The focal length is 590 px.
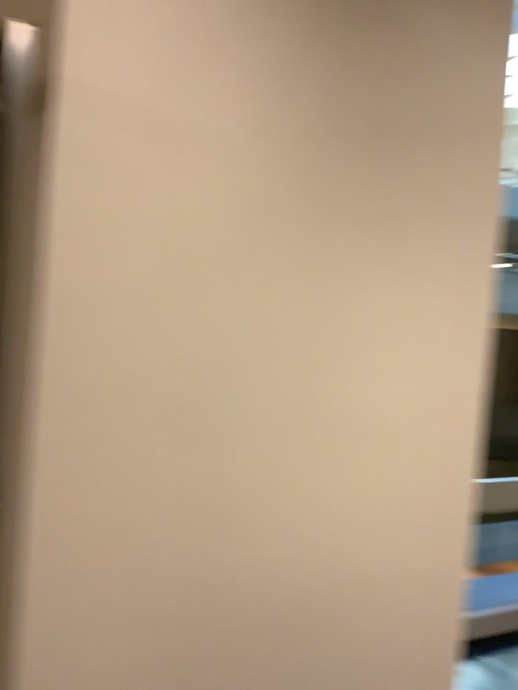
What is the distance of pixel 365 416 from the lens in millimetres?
1947

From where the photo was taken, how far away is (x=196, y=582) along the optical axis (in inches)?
68.0

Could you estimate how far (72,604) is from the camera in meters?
1.57

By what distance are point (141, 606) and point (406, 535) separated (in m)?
0.94

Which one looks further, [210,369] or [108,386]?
[210,369]

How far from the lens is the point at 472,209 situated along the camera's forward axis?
2.09 m

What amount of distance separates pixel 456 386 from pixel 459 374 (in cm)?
4

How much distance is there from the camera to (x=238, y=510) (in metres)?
1.77

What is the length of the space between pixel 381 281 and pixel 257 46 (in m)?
0.80

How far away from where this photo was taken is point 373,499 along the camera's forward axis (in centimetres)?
199

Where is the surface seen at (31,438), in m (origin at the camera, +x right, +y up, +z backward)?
(-0.58, -0.24, -1.50)

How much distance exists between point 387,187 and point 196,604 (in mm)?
1422

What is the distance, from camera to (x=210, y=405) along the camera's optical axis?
1.71 meters

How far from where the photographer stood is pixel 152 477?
64.9 inches

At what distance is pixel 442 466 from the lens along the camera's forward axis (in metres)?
2.11

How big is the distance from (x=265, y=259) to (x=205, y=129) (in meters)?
0.40

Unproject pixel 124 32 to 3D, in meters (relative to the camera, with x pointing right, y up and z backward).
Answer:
(-0.35, 0.81, -1.53)

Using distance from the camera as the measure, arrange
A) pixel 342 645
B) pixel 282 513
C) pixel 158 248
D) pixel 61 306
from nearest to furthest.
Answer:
pixel 61 306, pixel 158 248, pixel 282 513, pixel 342 645

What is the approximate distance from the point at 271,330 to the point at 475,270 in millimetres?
845

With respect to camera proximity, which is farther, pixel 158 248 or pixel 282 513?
pixel 282 513

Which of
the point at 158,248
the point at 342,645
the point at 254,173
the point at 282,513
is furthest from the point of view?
the point at 342,645

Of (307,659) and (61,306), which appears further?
(307,659)

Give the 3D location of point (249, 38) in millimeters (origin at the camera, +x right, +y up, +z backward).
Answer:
(-28, 875, -1683)
